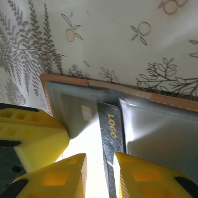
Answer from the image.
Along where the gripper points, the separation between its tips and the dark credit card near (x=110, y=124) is 13 mm.
